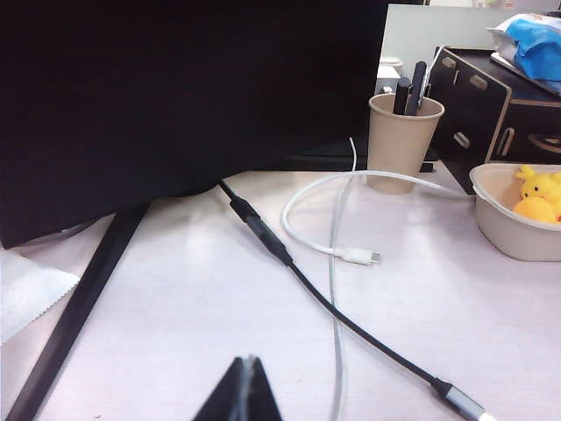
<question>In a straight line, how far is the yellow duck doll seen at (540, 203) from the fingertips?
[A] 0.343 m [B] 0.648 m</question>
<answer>[A]</answer>
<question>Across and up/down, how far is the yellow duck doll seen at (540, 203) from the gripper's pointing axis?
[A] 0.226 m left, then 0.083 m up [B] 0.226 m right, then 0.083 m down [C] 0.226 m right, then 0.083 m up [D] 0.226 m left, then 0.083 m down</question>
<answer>[B]</answer>
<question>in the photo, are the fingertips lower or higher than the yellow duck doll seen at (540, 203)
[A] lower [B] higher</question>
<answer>[A]</answer>
